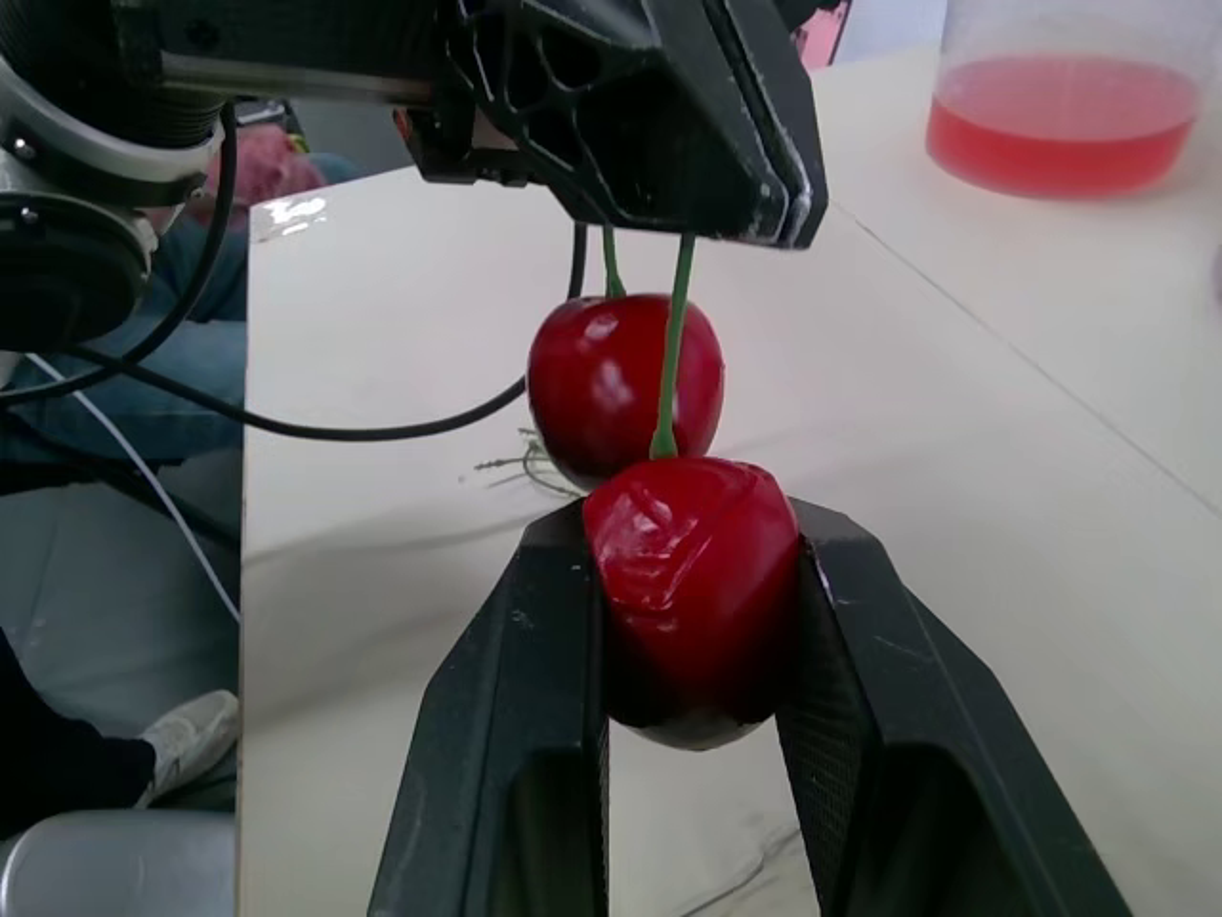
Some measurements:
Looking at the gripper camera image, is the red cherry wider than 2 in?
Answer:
no
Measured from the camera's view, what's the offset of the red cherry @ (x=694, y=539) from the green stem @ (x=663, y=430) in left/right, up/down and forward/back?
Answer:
0.1 in to the right, 0.4 in down, 0.8 in back
